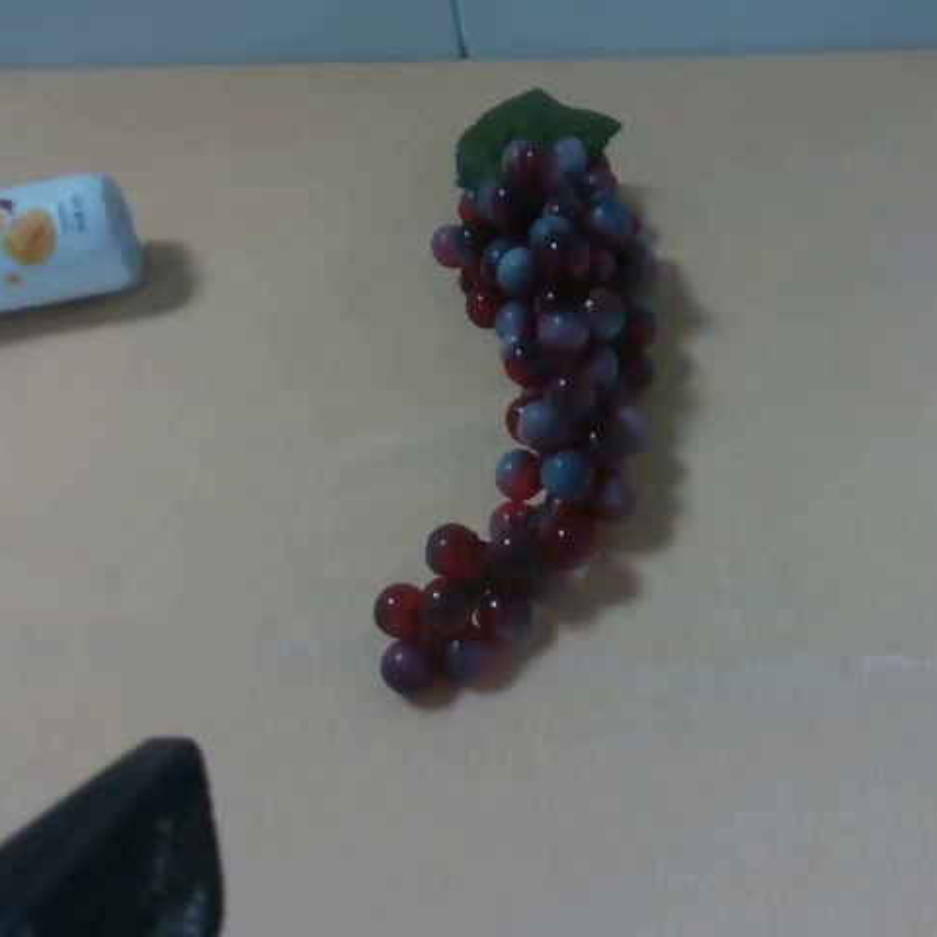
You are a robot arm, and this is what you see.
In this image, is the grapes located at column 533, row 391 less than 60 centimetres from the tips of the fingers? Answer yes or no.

Yes.

